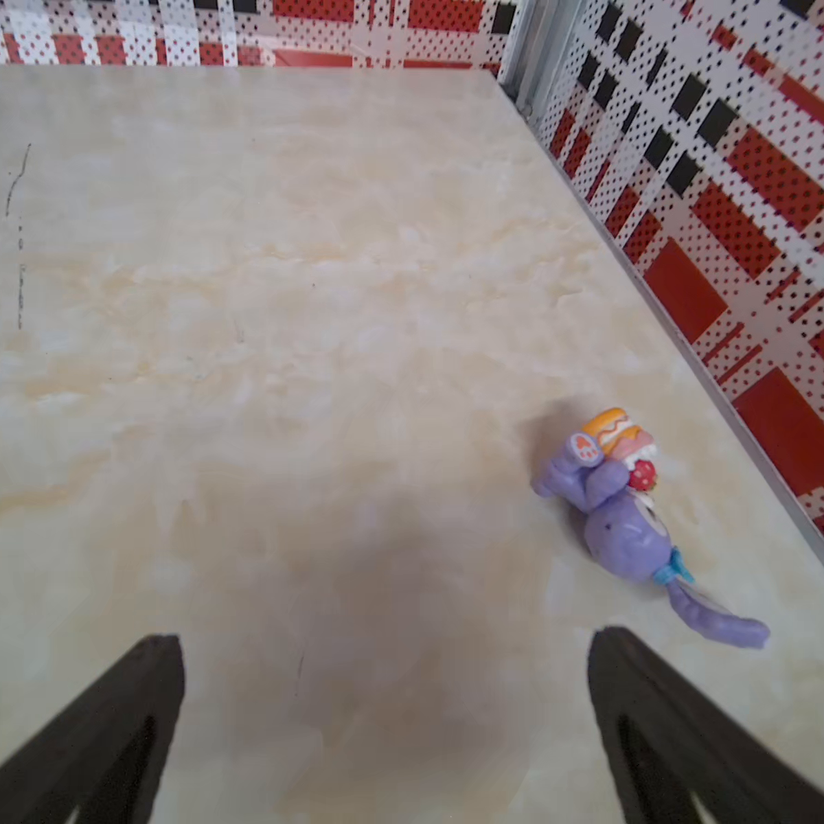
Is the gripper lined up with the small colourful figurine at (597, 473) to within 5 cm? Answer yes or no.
no
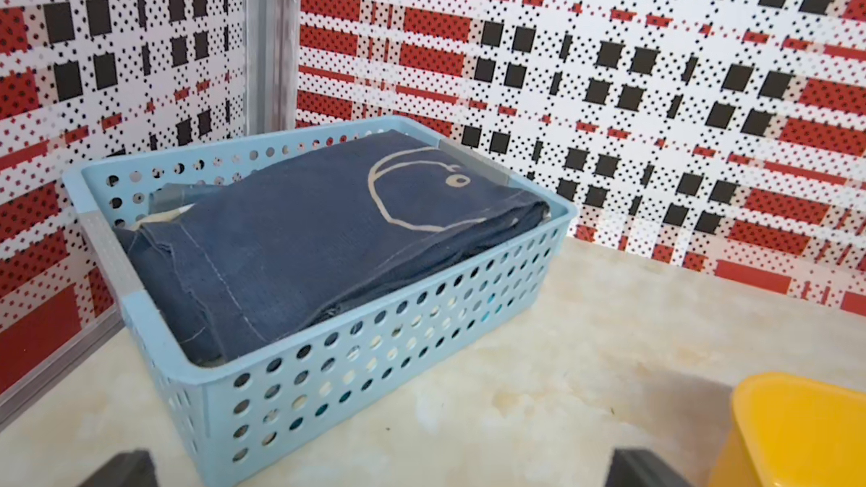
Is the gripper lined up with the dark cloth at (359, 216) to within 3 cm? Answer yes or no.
no
